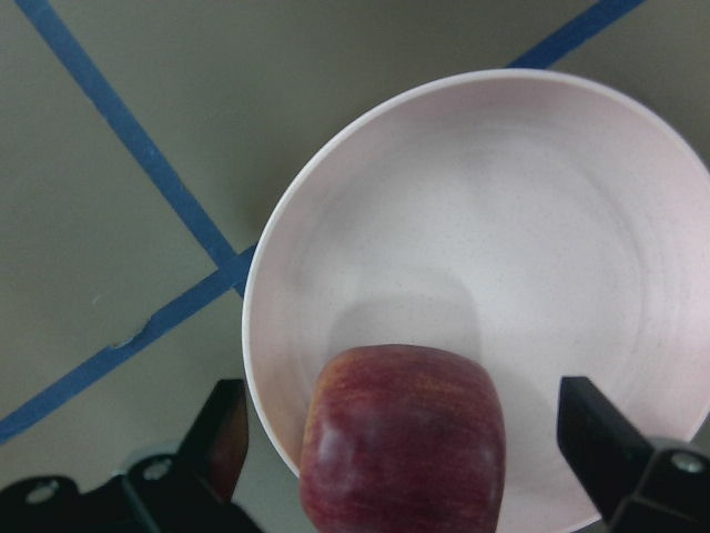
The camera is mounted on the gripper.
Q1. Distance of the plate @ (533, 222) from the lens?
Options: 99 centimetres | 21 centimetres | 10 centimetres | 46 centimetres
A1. 21 centimetres

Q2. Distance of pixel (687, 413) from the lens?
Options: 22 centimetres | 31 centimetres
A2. 22 centimetres

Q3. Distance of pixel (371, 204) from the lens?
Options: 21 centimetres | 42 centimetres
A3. 21 centimetres

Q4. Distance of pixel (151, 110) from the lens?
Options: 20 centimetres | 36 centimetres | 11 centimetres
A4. 20 centimetres

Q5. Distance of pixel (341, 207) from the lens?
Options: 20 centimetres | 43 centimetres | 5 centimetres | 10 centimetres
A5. 20 centimetres

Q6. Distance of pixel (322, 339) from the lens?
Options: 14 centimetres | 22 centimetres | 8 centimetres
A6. 22 centimetres

